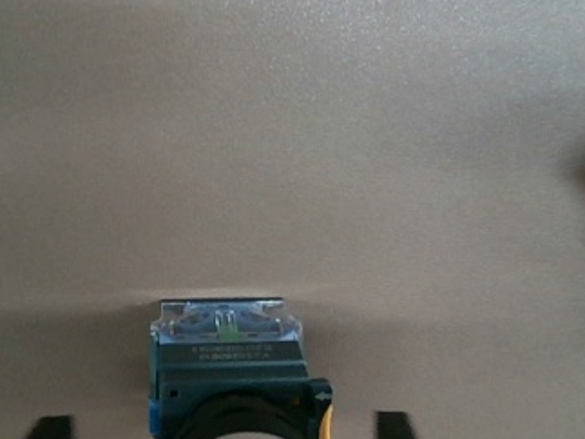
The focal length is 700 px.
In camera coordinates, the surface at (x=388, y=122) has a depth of 183 mm.
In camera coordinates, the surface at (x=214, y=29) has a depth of 168 mm.
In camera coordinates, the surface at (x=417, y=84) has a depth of 181 mm.
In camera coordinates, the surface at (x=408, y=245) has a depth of 196 mm.
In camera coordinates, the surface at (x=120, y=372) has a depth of 193 mm.
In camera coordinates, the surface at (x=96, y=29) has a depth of 163 mm.
